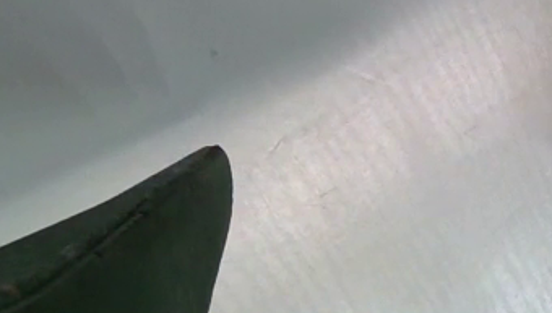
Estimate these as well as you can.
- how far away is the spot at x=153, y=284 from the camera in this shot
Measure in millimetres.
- 118 mm
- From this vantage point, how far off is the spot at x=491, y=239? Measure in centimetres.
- 21.3 cm
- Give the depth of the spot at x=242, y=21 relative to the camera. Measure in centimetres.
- 16.9 cm
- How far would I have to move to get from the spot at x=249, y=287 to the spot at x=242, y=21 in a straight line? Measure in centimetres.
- 7.0 cm
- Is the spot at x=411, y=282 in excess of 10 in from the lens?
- No
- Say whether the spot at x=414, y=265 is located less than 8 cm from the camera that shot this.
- No
